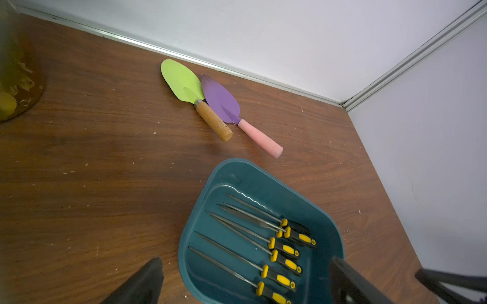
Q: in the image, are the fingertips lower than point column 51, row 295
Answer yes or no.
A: No.
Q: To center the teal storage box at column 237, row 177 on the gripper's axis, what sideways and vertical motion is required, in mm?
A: Go 10 millimetres left and 51 millimetres down.
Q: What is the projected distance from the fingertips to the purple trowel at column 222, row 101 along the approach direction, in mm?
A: 309 millimetres more.
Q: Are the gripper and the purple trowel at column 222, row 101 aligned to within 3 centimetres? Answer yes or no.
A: no
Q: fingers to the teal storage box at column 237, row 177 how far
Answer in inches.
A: roughly 7.0 inches
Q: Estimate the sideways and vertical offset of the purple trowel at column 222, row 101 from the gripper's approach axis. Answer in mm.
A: The gripper should go 44 millimetres left and 37 millimetres up.
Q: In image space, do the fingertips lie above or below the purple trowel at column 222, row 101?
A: The fingertips appear below the purple trowel at column 222, row 101 in the image.
